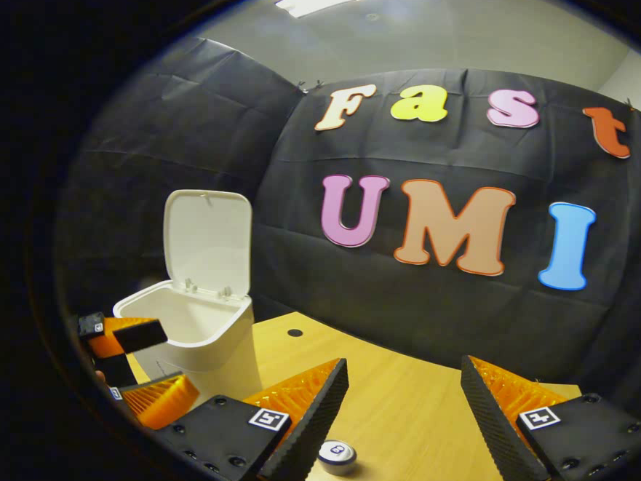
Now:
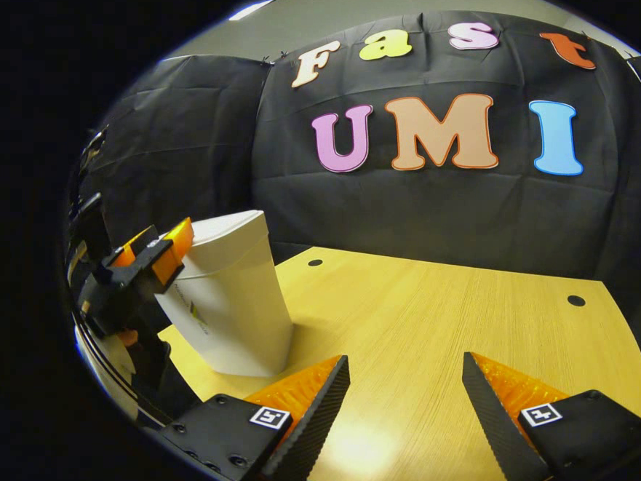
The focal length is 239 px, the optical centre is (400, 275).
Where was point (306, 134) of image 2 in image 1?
[316, 189]
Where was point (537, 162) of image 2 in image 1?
[541, 274]
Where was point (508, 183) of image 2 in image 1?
[507, 293]
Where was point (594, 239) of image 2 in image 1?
[579, 351]
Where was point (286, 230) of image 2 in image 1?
[272, 285]
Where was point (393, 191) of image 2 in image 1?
[390, 279]
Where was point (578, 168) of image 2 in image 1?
[580, 283]
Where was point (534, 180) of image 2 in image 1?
[534, 292]
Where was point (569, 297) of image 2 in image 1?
hidden
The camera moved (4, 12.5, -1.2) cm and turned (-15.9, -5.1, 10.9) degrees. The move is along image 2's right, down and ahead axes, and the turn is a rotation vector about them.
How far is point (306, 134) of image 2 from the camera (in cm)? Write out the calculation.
In image 1: (316, 189)
Lens distortion: too large to triangulate
Depth ≈ 78.3 cm
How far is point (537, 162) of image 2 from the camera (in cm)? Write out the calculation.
In image 1: (541, 274)
Lens distortion: too large to triangulate
Depth ≈ 54.0 cm
